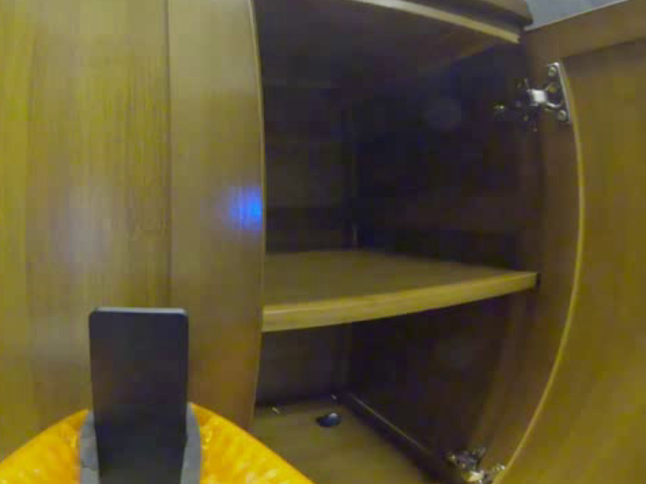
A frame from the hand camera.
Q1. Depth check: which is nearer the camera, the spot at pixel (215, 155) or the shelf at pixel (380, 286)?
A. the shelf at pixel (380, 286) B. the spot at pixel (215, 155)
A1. B

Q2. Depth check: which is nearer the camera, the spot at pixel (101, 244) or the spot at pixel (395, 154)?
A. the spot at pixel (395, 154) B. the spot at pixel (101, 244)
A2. B

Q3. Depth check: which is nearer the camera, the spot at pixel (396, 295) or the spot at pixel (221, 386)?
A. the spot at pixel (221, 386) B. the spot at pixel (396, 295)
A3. A

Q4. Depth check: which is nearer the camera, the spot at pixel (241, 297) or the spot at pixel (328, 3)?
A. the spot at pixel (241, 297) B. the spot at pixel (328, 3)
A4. A

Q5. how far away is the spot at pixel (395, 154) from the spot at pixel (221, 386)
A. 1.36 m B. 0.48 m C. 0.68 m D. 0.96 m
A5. B

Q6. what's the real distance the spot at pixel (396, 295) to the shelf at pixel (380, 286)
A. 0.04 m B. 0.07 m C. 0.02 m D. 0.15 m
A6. A

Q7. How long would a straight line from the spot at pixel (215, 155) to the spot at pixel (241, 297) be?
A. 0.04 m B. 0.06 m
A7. B

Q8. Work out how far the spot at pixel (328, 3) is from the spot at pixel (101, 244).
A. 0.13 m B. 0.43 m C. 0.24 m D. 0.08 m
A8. C

